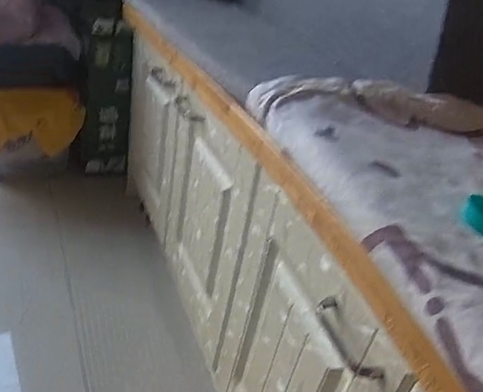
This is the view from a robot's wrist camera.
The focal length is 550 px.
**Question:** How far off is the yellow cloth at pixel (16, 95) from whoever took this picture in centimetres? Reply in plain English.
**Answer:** Along the camera's viewing axis, the yellow cloth at pixel (16, 95) is 127.7 cm out.

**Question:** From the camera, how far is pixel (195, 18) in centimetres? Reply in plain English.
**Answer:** Pixel (195, 18) is at a depth of 97.3 cm.

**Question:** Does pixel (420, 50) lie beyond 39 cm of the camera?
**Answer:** Yes.

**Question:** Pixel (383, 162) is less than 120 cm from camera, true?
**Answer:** Yes.

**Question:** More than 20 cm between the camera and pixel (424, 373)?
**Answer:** Yes.

